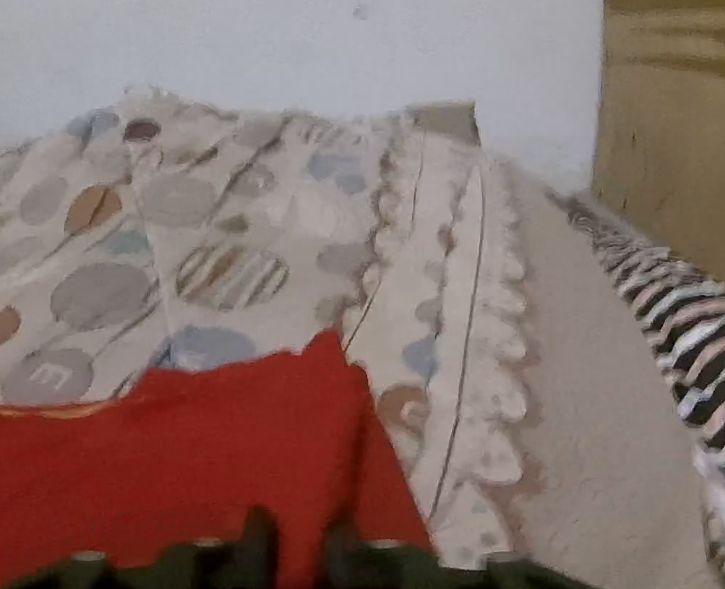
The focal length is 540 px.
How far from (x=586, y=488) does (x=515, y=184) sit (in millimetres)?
400

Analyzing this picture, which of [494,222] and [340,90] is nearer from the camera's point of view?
[494,222]

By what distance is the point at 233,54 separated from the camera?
1.24m

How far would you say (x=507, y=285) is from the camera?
0.37 meters

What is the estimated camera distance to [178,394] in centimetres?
20.2

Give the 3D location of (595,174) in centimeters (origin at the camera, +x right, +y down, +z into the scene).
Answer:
(59.3, -32.2, 127.0)

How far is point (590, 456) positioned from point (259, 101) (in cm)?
124.5

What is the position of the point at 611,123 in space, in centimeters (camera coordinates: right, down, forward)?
(59.8, -42.7, 116.0)

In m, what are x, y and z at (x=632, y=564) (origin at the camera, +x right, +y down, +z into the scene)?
(0.106, 0.096, 0.168)

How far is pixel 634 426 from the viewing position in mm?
259

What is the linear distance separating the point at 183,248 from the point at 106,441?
239mm

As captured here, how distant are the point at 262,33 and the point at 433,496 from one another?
1280 mm

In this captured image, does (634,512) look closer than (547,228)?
Yes

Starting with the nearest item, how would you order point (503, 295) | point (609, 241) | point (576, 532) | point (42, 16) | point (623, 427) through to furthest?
point (576, 532) → point (623, 427) → point (503, 295) → point (609, 241) → point (42, 16)

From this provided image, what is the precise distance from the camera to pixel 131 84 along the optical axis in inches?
49.57

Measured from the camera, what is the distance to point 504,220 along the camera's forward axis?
1.501ft

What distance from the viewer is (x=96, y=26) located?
1.19 meters

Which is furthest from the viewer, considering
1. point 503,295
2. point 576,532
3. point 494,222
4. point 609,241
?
point 609,241

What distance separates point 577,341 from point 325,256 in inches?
7.39

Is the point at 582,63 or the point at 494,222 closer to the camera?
the point at 494,222

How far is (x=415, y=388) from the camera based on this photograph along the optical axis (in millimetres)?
262

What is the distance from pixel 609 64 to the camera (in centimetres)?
114.4

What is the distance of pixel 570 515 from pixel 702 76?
90.5cm
